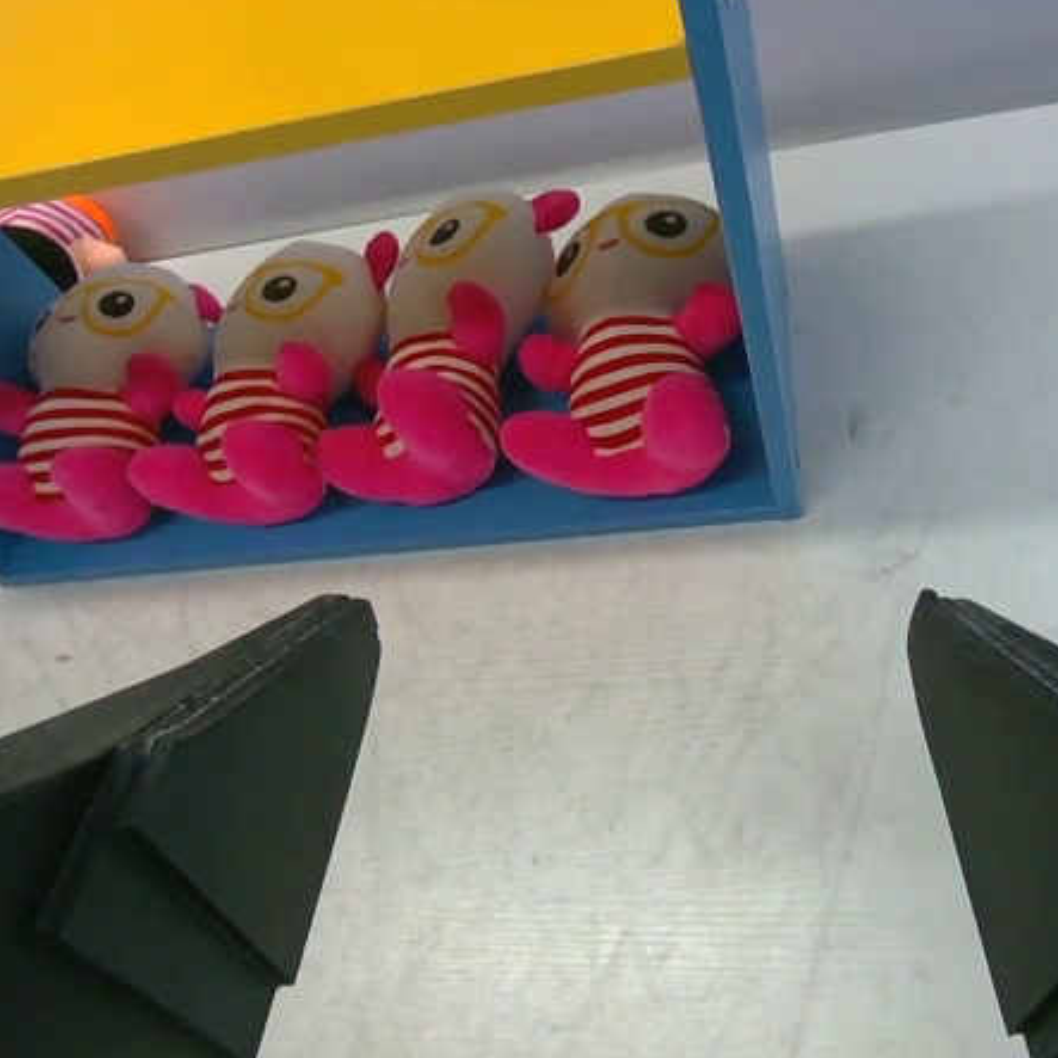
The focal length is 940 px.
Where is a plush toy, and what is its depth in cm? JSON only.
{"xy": [469, 278], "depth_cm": 50.6}
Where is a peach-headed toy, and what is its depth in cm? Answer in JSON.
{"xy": [638, 294], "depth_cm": 48.5}
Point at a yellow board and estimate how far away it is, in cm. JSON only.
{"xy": [139, 46], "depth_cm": 35.7}
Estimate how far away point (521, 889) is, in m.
0.421
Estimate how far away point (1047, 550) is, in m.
0.453
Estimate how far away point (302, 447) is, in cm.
50.9
